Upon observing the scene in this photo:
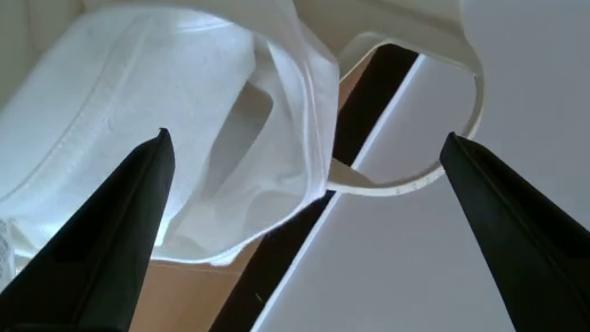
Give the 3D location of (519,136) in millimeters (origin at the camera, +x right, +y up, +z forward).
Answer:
(354, 47, 595)

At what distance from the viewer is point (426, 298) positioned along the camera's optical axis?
2.001 ft

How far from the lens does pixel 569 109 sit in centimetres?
56.5

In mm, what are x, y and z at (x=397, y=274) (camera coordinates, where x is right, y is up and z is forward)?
(177, -189, 648)

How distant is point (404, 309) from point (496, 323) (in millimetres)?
136

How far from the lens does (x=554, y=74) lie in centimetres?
58.9

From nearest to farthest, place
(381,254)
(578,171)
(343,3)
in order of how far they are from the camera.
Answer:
(343,3), (578,171), (381,254)

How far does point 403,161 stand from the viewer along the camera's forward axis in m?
0.699

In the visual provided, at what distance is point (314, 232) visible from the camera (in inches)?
30.31

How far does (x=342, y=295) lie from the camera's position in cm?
69.7

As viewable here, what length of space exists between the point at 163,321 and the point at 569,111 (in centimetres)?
80.7

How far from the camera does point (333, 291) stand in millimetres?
710

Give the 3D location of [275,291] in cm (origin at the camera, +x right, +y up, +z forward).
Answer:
(-4.3, -26.7, 78.2)

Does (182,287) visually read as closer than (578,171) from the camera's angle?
No

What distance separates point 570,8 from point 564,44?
64 mm

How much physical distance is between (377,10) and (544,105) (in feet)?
1.423

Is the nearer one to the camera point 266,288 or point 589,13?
point 589,13

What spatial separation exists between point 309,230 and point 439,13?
56.3 cm

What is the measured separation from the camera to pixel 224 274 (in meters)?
0.789

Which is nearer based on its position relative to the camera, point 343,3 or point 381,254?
point 343,3

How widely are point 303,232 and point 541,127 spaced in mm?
462

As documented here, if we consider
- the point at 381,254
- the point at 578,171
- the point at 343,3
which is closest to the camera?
the point at 343,3

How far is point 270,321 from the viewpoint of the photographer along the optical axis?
30.29 inches
